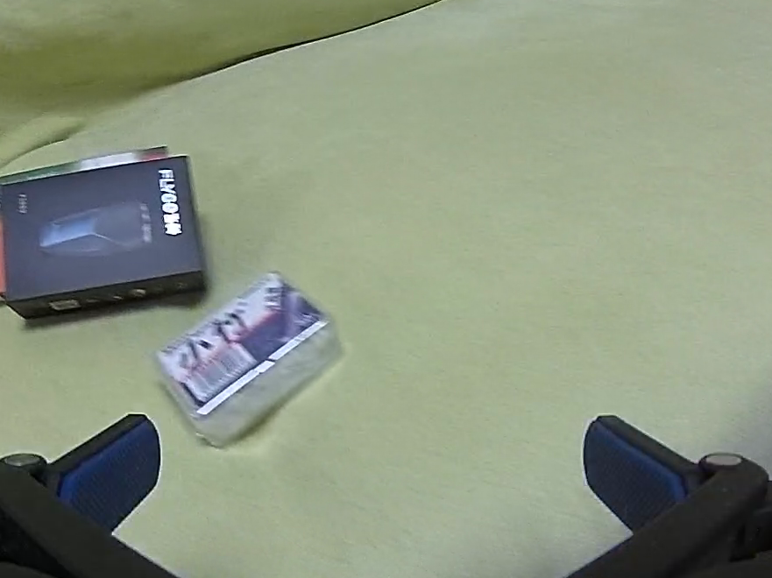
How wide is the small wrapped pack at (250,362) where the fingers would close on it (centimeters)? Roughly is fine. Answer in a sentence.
The small wrapped pack at (250,362) has a width of 6 cm.
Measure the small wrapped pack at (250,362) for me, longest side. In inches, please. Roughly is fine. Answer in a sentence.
The maximum extent of the small wrapped pack at (250,362) is roughly 3 in.
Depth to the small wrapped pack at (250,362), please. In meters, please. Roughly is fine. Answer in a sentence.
Along the camera's viewing axis, the small wrapped pack at (250,362) is 0.30 m out.
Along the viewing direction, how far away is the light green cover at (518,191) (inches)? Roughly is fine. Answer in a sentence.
Looking through the camera, the light green cover at (518,191) is about 16 in away.
